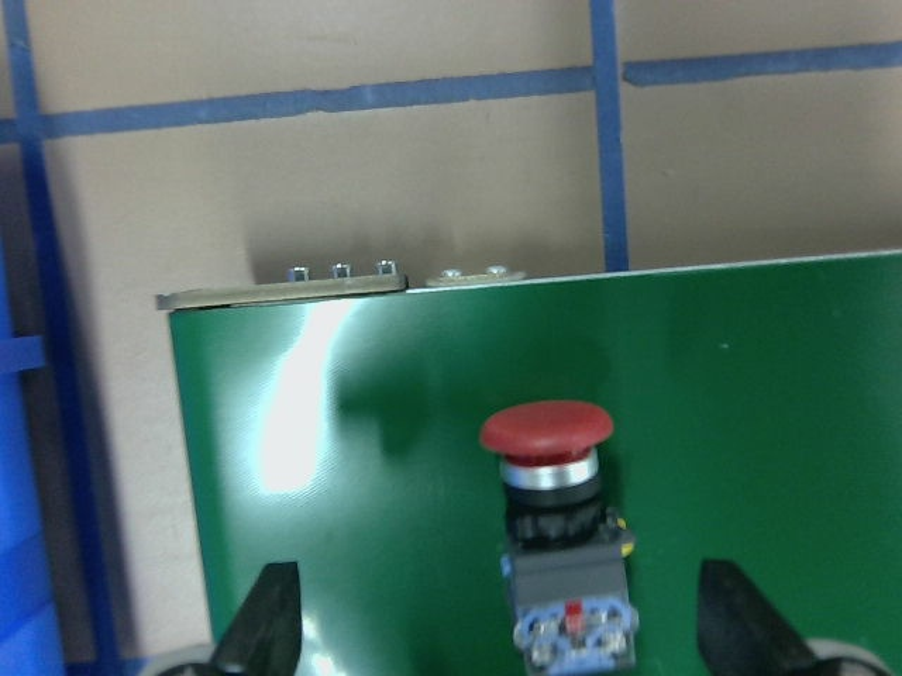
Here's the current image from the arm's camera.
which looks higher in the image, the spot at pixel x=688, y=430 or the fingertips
The spot at pixel x=688, y=430.
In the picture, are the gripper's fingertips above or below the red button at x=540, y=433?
Below.
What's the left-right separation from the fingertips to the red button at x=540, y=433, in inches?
Right 0.5 inches.
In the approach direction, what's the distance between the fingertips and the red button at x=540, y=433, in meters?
0.045 meters.
